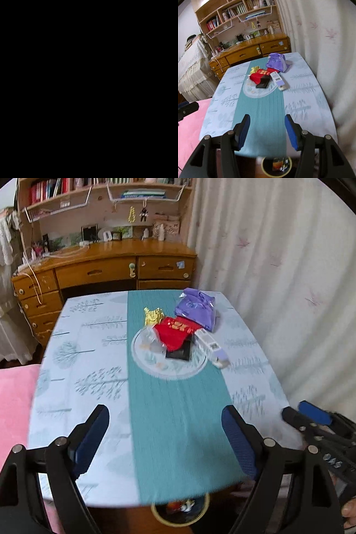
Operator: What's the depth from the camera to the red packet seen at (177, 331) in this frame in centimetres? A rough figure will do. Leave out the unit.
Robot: 42
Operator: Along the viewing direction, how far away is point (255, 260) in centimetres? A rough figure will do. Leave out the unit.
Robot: 49
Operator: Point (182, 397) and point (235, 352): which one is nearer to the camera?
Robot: point (182, 397)
